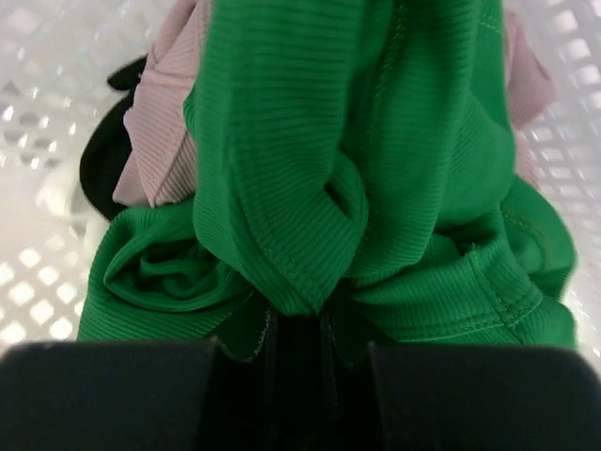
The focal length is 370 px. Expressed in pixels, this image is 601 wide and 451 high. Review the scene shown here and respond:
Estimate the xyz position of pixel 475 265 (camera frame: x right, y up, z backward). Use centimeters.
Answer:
(5.2, -1.1, -11.2)

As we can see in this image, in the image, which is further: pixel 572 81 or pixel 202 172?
pixel 572 81

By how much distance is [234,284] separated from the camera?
0.359 ft

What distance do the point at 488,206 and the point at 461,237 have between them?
0.014m

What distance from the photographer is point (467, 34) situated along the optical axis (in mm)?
86

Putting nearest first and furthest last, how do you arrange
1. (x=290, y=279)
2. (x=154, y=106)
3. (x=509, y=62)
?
(x=290, y=279), (x=154, y=106), (x=509, y=62)

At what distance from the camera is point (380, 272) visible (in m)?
0.109

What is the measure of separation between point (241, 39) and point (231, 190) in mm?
32

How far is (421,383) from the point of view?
3.7 cm

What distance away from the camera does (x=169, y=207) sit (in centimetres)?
11.5

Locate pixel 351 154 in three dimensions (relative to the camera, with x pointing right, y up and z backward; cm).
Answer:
(1.3, 2.0, -9.9)

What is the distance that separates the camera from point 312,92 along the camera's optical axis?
3.27 inches

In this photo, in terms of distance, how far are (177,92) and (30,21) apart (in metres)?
0.044

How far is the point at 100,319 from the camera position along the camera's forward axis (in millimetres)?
114

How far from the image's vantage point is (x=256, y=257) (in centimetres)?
9.1

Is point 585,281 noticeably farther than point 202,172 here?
Yes

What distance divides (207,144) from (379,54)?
0.048 metres
